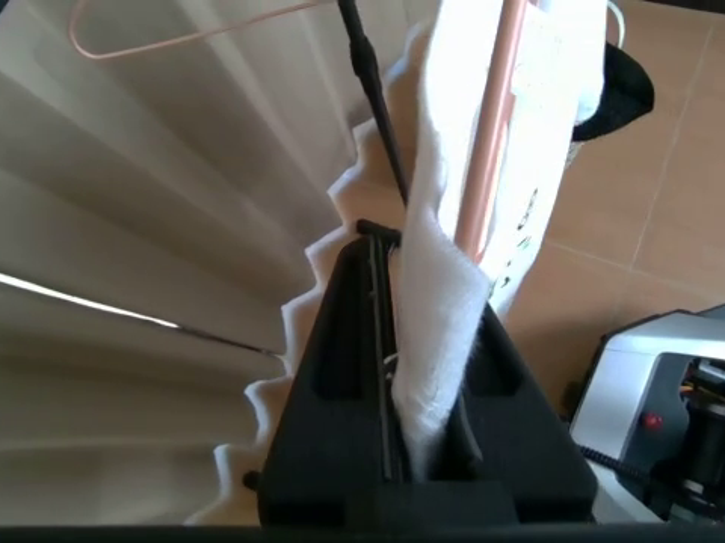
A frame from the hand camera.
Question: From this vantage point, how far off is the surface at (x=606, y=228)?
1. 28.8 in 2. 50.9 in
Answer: 2

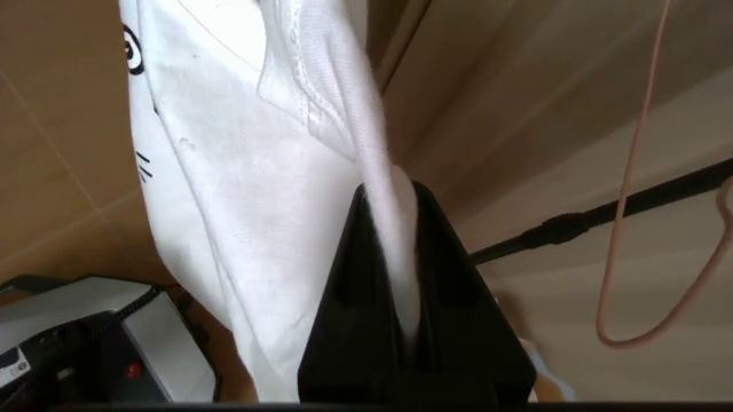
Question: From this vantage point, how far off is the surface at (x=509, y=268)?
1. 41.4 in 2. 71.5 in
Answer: 1

